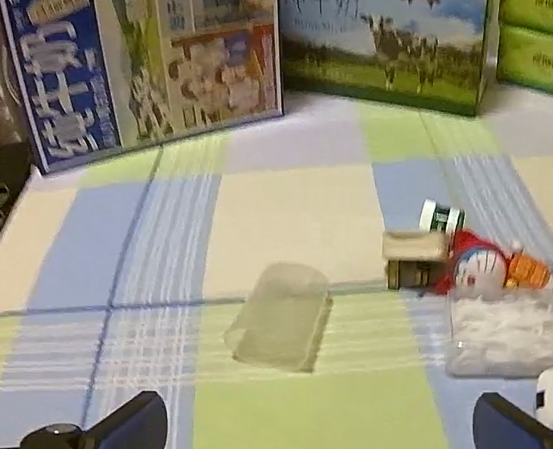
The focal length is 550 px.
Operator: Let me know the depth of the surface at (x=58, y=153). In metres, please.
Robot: About 0.558 m.
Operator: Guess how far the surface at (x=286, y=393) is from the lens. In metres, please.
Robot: Roughly 0.336 m from the viewpoint.
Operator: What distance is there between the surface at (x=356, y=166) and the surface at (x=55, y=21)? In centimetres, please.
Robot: Best guess: 32.9 cm.
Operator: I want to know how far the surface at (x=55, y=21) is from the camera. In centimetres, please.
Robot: Its depth is about 47.9 cm.
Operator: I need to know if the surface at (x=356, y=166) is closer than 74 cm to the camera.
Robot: yes
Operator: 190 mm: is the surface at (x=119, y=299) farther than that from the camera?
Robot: yes
